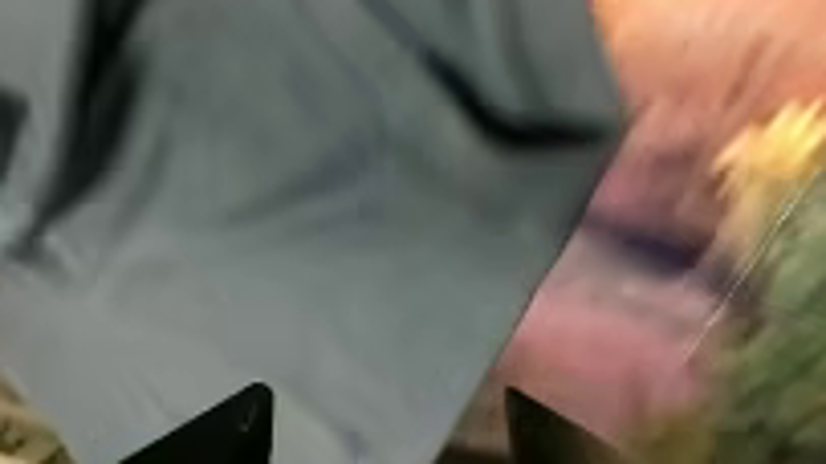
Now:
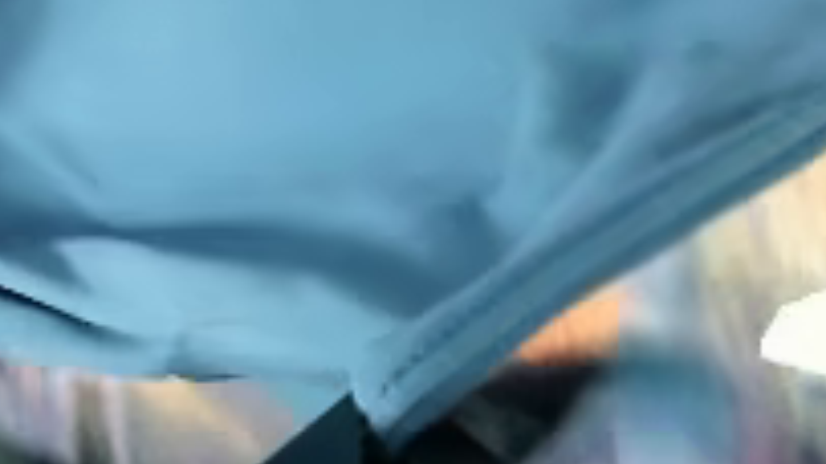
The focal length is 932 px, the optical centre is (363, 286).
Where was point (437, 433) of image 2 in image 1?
on the gripper
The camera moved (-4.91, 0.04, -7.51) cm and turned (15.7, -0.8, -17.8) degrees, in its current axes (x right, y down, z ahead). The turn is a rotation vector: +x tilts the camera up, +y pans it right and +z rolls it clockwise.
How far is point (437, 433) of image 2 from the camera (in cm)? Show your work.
Match in image 1: it moves with the camera, so can't triangulate
Depth by eye ≈ 14.1 cm
